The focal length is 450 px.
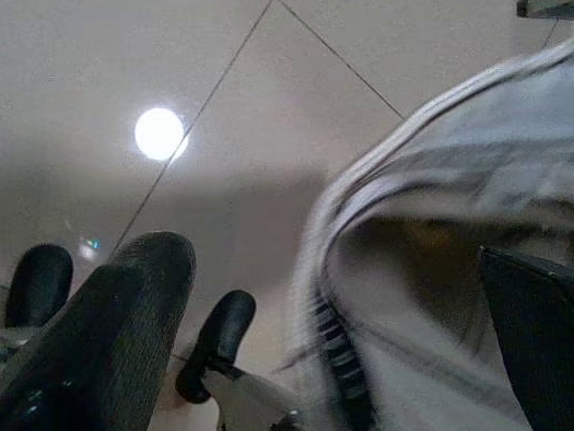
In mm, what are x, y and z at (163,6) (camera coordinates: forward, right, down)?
(640, -179, -304)

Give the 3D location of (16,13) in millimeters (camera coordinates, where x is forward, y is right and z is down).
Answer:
(572, -348, -260)

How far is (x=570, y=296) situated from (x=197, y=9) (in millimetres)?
693

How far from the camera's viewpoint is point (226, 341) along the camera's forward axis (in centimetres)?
67.7

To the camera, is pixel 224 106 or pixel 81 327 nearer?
pixel 81 327

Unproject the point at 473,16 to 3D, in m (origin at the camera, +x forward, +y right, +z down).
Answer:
(0.894, 0.385, -0.409)

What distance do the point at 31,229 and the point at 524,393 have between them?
0.656 meters

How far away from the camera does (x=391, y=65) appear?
2.694ft

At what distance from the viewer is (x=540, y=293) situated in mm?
80

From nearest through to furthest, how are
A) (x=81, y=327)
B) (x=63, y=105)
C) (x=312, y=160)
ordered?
(x=81, y=327) → (x=63, y=105) → (x=312, y=160)

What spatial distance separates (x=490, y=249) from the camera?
0.100m

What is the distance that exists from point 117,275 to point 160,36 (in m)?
0.648

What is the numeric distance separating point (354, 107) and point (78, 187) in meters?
0.477

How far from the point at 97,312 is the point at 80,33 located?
0.650 meters

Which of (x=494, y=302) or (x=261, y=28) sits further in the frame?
(x=261, y=28)

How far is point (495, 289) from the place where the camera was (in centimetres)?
9.7

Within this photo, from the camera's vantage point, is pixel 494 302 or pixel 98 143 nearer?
pixel 494 302

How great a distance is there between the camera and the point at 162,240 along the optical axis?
0.322 feet

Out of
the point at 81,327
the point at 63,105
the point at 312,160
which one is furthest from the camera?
the point at 312,160

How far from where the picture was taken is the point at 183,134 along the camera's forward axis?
67.4 cm

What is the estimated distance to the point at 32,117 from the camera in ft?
1.948

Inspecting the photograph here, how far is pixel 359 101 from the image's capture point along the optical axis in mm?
800

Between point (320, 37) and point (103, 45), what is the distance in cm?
34.7
